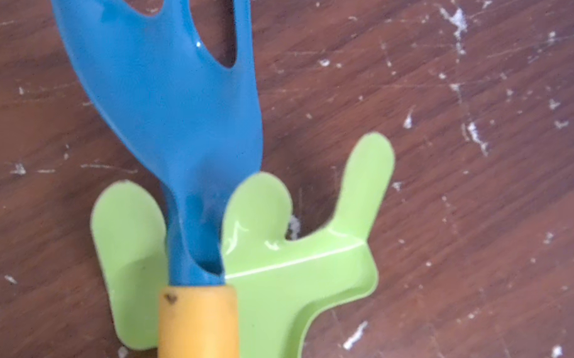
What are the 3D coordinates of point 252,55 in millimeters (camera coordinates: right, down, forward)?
(-12, -34, 132)

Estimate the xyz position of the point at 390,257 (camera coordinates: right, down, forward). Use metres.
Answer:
(0.028, 0.022, 0.132)

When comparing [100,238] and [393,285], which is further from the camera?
[393,285]

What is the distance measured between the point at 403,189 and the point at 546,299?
0.170 ft

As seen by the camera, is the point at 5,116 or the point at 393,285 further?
the point at 393,285

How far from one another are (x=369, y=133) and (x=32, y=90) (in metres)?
0.10

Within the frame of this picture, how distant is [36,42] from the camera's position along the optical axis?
11.6 centimetres

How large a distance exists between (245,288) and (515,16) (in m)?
0.13

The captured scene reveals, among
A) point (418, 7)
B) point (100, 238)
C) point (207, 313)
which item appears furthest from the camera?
point (418, 7)

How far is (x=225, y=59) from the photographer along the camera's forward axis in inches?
5.20

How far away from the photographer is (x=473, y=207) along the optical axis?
0.14m

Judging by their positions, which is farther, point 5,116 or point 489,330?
point 489,330

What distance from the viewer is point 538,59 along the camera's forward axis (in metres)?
0.17

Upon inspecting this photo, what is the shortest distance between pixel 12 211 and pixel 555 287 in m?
0.16

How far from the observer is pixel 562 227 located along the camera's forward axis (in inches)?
5.97

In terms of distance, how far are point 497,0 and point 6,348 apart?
0.604ft

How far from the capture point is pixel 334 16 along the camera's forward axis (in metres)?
0.15

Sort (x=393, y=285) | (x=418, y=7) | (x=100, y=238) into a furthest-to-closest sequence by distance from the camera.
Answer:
(x=418, y=7) → (x=393, y=285) → (x=100, y=238)

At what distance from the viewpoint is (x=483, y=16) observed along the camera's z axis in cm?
16.4

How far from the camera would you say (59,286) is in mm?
101

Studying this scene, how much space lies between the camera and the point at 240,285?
4.17 inches

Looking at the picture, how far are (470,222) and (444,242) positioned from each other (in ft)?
0.04

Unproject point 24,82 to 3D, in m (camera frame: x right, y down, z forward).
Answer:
(-0.076, -0.026, 0.112)
